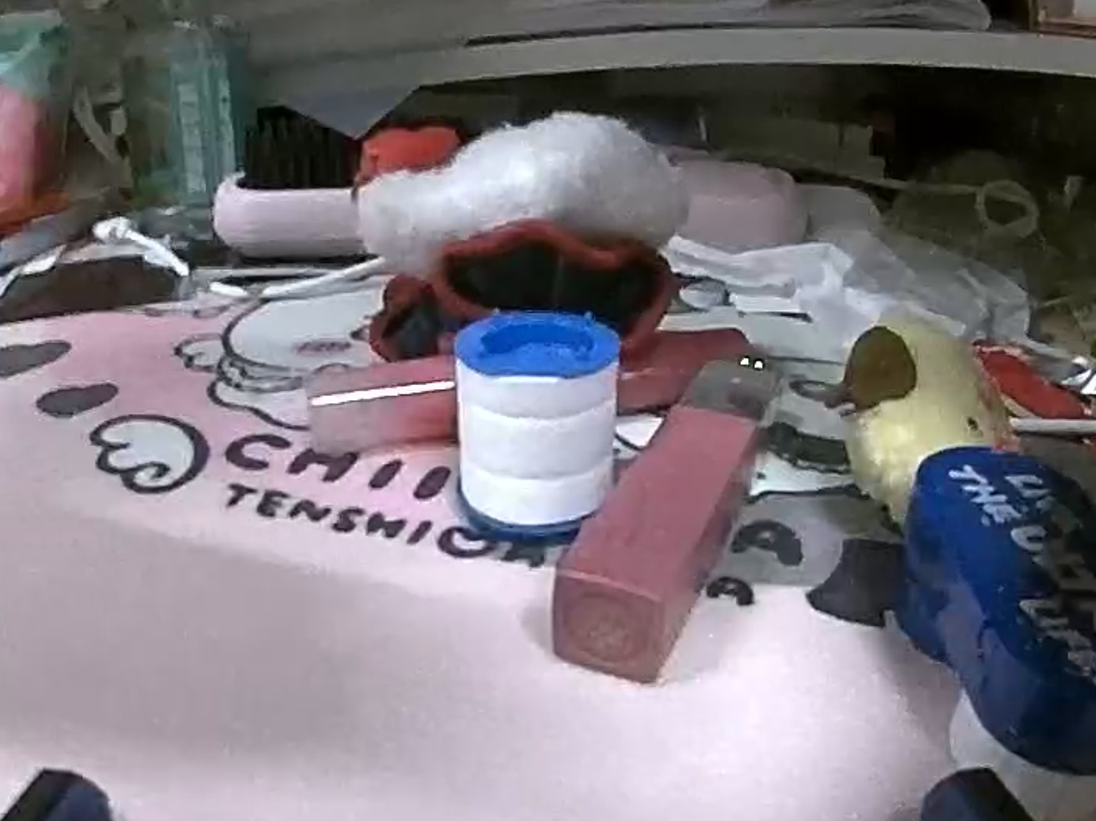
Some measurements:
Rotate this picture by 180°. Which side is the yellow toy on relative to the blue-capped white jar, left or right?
left
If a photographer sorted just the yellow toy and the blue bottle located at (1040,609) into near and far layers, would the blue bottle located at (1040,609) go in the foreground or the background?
the foreground
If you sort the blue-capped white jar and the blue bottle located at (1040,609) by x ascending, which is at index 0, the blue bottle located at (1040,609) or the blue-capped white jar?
the blue-capped white jar
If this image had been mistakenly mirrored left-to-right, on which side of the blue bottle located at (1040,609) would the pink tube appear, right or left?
right
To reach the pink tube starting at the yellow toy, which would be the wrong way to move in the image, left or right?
right
